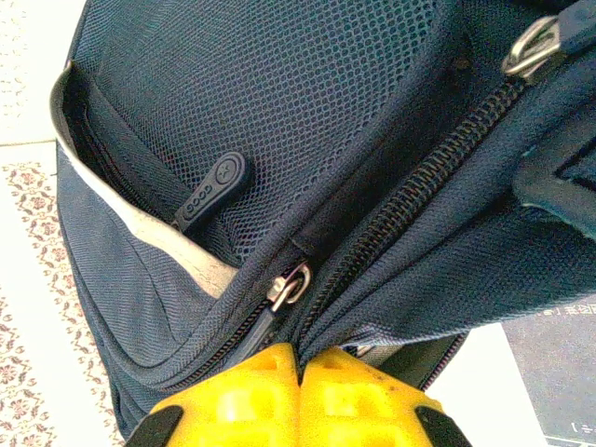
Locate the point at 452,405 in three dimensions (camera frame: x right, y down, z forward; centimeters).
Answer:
(9.9, 11.5, 23.4)

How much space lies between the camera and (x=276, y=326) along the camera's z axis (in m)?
0.096

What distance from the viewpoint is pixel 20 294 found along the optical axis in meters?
0.659

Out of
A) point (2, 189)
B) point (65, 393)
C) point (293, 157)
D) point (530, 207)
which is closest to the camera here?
point (530, 207)

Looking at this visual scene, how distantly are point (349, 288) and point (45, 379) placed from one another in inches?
29.03

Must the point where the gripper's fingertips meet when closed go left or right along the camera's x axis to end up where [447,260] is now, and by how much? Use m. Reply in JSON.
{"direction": "right", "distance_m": 0.036}

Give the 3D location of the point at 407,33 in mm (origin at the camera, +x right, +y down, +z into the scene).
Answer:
(31, -55, 103)

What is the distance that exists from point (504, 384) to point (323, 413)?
0.627 ft

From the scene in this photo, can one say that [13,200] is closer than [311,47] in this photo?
No

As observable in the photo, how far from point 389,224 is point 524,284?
33 mm

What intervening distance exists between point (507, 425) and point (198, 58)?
0.254m

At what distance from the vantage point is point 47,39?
592 mm

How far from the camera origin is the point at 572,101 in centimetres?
7.8

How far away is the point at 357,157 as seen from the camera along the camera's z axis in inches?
3.88

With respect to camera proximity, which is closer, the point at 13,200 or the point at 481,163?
the point at 481,163

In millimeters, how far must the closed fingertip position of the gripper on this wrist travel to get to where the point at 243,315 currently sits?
21

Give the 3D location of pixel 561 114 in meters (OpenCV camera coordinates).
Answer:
(0.057, -0.025, 0.079)

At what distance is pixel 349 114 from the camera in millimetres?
111

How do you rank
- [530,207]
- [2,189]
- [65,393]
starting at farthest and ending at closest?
1. [2,189]
2. [65,393]
3. [530,207]

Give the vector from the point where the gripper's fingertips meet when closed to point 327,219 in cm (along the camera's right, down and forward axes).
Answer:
(0.7, -3.8, 0.5)

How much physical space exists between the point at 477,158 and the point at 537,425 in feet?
0.613

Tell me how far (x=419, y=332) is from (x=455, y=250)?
22mm

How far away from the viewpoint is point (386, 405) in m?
0.064

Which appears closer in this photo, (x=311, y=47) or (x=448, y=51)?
(x=448, y=51)

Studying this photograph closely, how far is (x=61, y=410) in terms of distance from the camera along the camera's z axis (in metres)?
0.616

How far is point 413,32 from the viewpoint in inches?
4.02

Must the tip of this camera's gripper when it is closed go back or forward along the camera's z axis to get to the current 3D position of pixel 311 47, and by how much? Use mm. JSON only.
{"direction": "forward", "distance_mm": 28}
